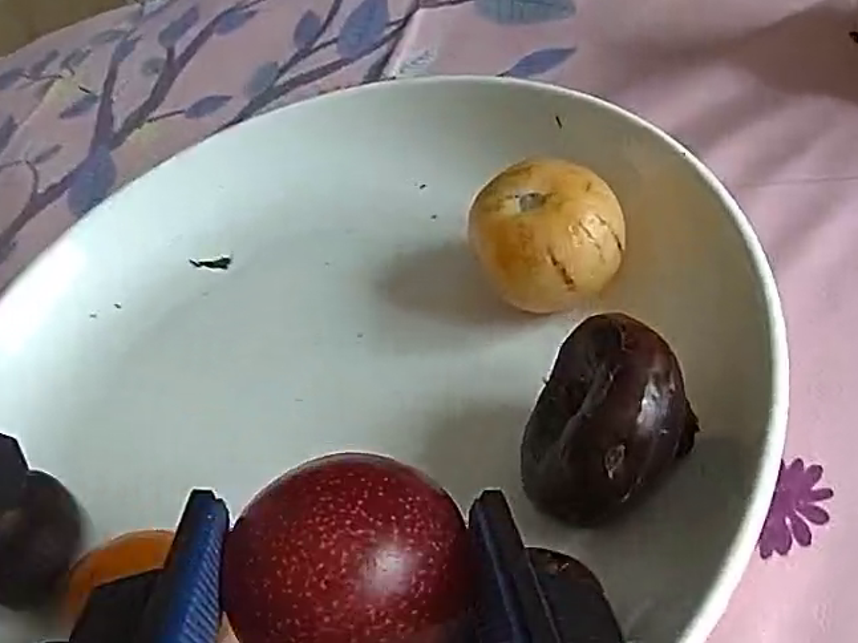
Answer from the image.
The side of the image the yellow fruit @ (546, 234) must move toward to reach the red fruit @ (348, 577) is the left.
toward the yellow fruit @ (546, 234), the camera-relative depth direction for the red fruit @ (348, 577): farther
Vertical direction in the photo, the red fruit @ (348, 577) to the yellow fruit @ (546, 234): up.
